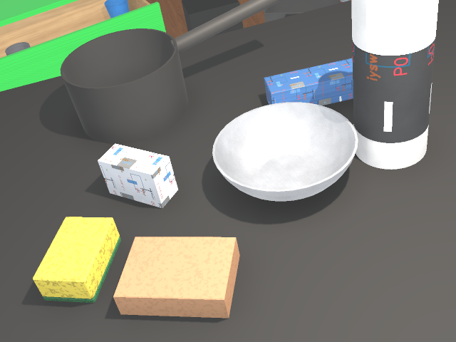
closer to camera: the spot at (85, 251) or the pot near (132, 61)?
the spot at (85, 251)
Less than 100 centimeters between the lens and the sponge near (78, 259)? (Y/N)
Y
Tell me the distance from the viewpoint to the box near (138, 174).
68.9 centimeters
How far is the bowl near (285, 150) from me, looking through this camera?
75.2 centimeters
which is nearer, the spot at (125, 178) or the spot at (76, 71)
the spot at (125, 178)
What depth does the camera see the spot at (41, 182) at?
78.9 centimeters
